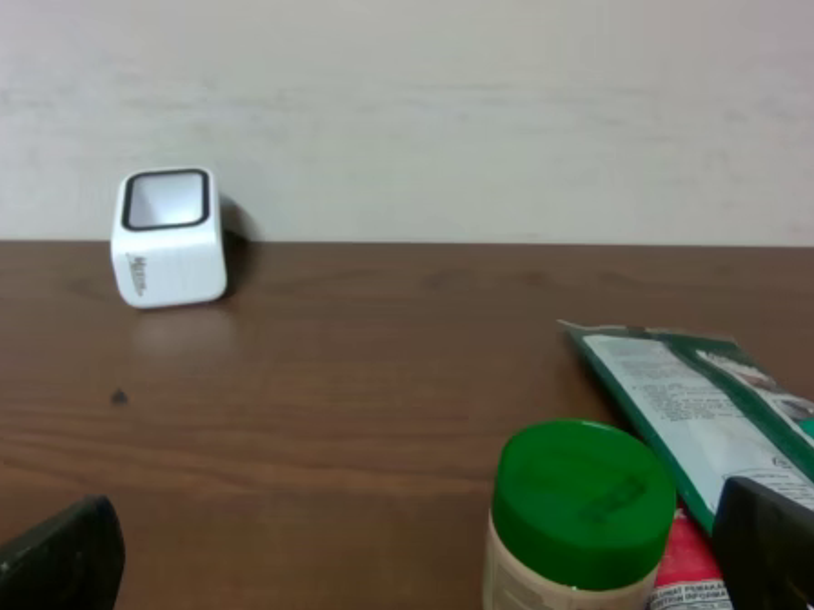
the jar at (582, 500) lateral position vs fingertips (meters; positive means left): -0.062
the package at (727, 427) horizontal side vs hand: right
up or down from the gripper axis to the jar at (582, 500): down
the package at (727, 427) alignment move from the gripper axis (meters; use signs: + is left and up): (-0.161, -0.099)
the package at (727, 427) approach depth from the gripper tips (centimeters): 17.7
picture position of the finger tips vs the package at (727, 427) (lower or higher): lower
